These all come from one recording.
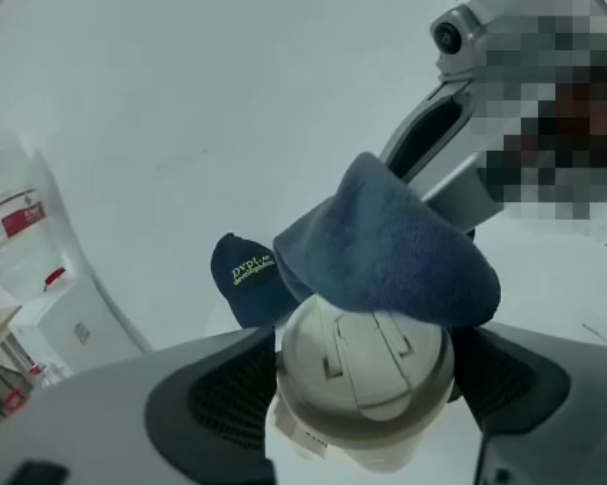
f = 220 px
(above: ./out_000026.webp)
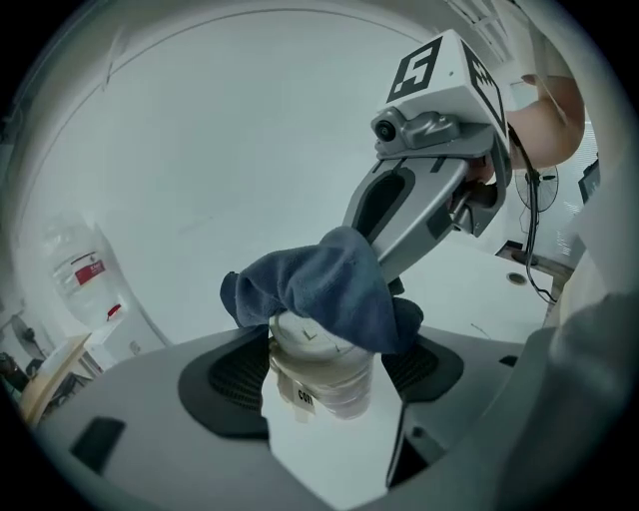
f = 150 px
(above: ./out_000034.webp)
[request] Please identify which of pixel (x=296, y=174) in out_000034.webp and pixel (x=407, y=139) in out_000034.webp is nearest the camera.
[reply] Comparing pixel (x=296, y=174) in out_000034.webp and pixel (x=407, y=139) in out_000034.webp, the smaller distance from the camera belongs to pixel (x=407, y=139) in out_000034.webp.
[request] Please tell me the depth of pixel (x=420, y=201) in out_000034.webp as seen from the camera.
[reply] The camera sees pixel (x=420, y=201) in out_000034.webp at a depth of 7 centimeters.
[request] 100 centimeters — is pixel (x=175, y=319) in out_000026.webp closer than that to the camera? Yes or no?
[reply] yes
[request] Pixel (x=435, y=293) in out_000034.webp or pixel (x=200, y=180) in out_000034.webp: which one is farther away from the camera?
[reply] Between pixel (x=435, y=293) in out_000034.webp and pixel (x=200, y=180) in out_000034.webp, the object deeper in the scene is pixel (x=435, y=293) in out_000034.webp.
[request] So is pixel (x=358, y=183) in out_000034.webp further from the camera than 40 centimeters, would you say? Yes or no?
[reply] yes
